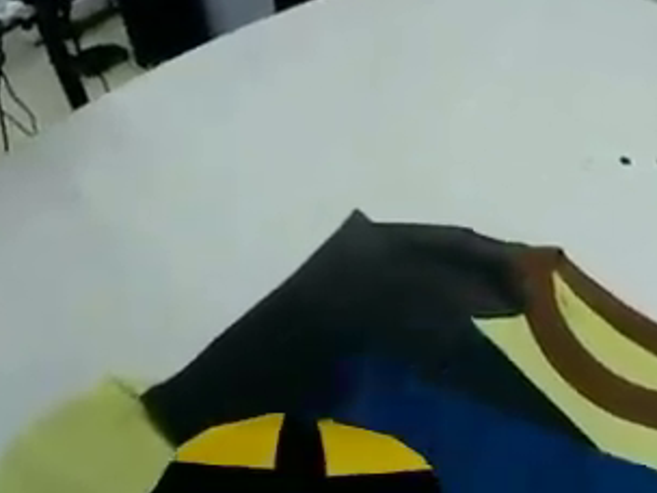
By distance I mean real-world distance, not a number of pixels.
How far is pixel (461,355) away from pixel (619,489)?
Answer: Roughly 9.7 centimetres in a straight line.
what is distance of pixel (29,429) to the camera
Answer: Maybe 18.4 centimetres.
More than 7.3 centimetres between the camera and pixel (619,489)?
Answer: Yes
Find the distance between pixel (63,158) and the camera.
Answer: Close to 36.5 centimetres.
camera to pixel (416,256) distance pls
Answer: 23.6 centimetres, roughly.
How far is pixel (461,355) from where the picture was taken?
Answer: Close to 19.5 centimetres.
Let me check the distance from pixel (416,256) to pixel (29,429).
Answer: Approximately 22.2 centimetres.
